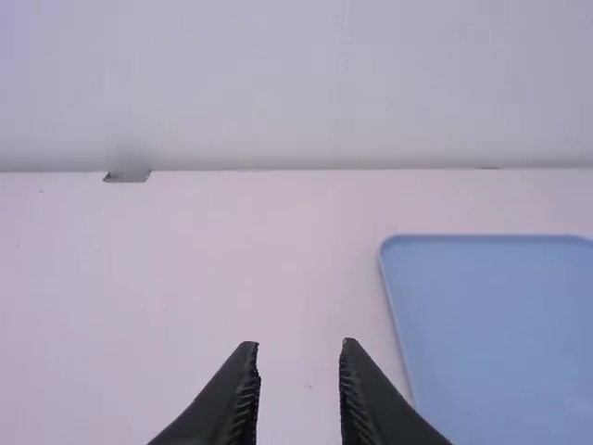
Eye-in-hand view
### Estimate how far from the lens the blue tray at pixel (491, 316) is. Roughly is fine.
around 358 millimeters

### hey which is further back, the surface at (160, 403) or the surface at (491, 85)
the surface at (491, 85)

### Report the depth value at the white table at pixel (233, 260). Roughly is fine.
around 415 millimeters

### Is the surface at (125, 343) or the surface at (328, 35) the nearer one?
the surface at (125, 343)

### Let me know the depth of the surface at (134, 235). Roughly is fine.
around 445 millimeters

